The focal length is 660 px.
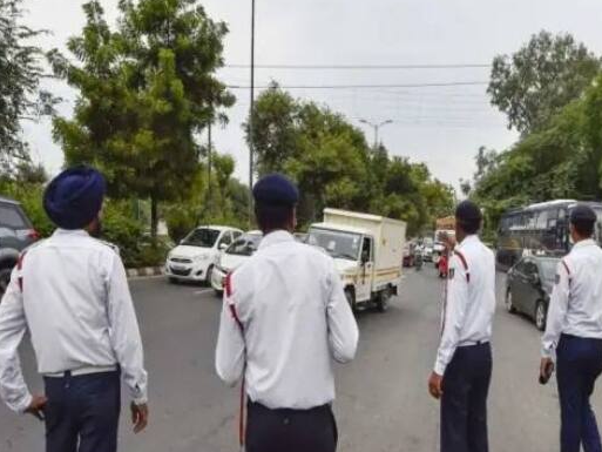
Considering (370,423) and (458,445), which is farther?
(370,423)

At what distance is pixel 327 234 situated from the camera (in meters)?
14.1

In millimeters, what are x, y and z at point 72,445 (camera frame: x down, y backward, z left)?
(978, -2876, 1020)

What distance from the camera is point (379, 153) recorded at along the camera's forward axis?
51.0m

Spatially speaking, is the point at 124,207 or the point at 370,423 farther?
the point at 124,207

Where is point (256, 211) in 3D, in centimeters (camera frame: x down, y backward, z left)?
(-6, -282, 19)

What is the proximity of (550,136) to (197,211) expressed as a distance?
26.1m

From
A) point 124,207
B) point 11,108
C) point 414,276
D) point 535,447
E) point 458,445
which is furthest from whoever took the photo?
point 414,276

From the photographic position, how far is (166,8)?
2115cm

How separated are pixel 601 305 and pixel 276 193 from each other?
108 inches

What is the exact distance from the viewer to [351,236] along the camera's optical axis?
13.9m

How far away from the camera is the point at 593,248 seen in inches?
178

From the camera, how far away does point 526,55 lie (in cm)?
5262

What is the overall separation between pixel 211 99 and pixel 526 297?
41.6 ft

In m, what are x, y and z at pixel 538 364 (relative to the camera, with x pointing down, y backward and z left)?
(1.91, -9.24, -3.26)

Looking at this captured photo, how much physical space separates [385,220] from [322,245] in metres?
2.23

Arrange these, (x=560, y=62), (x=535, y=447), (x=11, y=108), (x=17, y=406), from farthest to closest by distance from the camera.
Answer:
1. (x=560, y=62)
2. (x=11, y=108)
3. (x=535, y=447)
4. (x=17, y=406)

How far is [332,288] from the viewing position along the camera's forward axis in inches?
107

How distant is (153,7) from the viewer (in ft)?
69.1

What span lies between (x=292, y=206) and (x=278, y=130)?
36.8m

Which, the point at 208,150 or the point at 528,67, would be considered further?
the point at 528,67

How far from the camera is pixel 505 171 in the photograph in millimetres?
47543

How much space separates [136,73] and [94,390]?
19688mm
